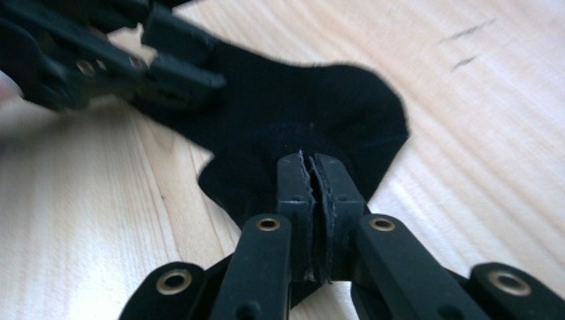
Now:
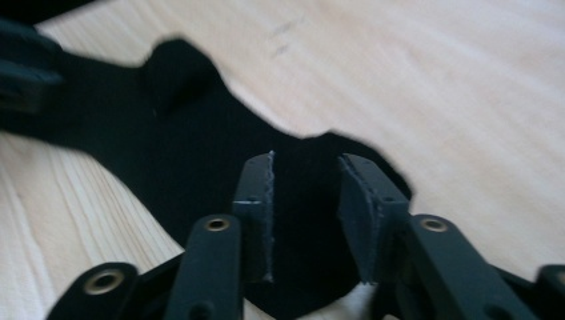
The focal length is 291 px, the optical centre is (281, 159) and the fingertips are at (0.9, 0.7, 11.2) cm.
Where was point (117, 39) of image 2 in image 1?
[260, 26]
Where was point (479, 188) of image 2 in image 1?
out of view
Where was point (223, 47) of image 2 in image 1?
[387, 51]
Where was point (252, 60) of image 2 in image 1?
[427, 72]
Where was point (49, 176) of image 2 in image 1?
[191, 179]
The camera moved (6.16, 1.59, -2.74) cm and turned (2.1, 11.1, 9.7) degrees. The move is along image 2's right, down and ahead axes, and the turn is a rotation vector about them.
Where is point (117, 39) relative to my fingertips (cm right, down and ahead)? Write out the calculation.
Match in image 1: (260, 26)
Lens distortion: small
With the camera's turn undone = (260, 26) rotated by (-2.1, -11.1, -9.7) degrees = (181, 44)
Shift in x = 181 - 117 = 64 px
Pixels from centre = 181 - 281 = -100 px
Depth = (focal length * move right - pixels from centre * move ahead) / shift = (291 * 6.16 - (-100) * (-2.74)) / 64 = (1792.56 - 274) / 64 = 1518.56 / 64 = 23.7 cm
Right of the camera ~ -13.5 cm
Down from the camera ~ -10.0 cm
Offset = (right, down, depth) - fingertips = (-13.5, -10.0, 23.7) - (0.9, 0.7, 11.2) = (-14.4, -10.7, 12.5) cm
Between the fingers? no
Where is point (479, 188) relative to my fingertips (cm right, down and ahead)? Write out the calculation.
Match in image 1: out of view, so can't triangulate
Depth by eye ~ 14.4 cm
Right of the camera = (x - centre x) * depth / focal length = (479 - 281) * 14.4 / 291 = 9.8 cm
Down from the camera = (y - centre y) * depth / focal length = (188 - 159) * 14.4 / 291 = 1.4 cm
Offset = (right, down, depth) - fingertips = (9.8, 1.4, 14.4) - (0.9, 0.7, 11.2) = (8.9, 0.7, 3.2) cm
Between the fingers? no
